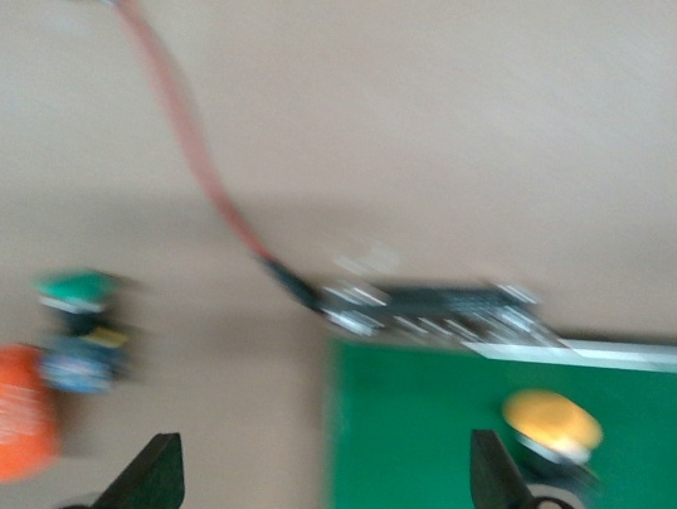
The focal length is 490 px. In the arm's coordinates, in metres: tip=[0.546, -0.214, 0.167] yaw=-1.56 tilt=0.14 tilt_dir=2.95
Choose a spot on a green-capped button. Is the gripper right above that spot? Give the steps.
Green-capped button: at (78, 325)
Spot straight below the gripper: (346, 325)
Offset right in the image: about -0.182 m
Offset up in the image: about -0.016 m
Image right, in the arm's axes = (cos(yaw), sin(yaw)) = (cos(-1.56), sin(-1.56)) = (0.011, -1.000)
Image up, in the arm's axes = (-sin(yaw), cos(yaw)) = (1.000, 0.011)
Move = offset right * image right + offset up * image up = -0.182 * (0.011, -1.000) + (-0.016) * (1.000, 0.011) = (-0.018, 0.182) m
New position = tip + move = (0.546, -0.214) + (-0.018, 0.182) = (0.528, -0.032) m
Length of the move = sqrt((-0.018)^2 + 0.182^2) = 0.183 m
Lined up (within 0.02 m)? 0.183 >= 0.02, so no
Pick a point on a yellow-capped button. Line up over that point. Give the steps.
Yellow-capped button: at (553, 426)
Spot straight below the gripper: (346, 325)
Offset right in the image: about 0.113 m
Offset up in the image: about -0.057 m
Image right, in the arm's axes = (cos(yaw), sin(yaw)) = (cos(-1.56), sin(-1.56)) = (0.011, -1.000)
Image up, in the arm's axes = (-sin(yaw), cos(yaw)) = (1.000, 0.011)
Move = offset right * image right + offset up * image up = 0.113 * (0.011, -1.000) + (-0.057) * (1.000, 0.011) = (-0.056, -0.114) m
New position = tip + move = (0.546, -0.214) + (-0.056, -0.114) = (0.490, -0.328) m
Length of the move = sqrt((-0.056)^2 + (-0.114)^2) = 0.127 m
Already lined up (within 0.02 m)? 0.127 >= 0.02, so no
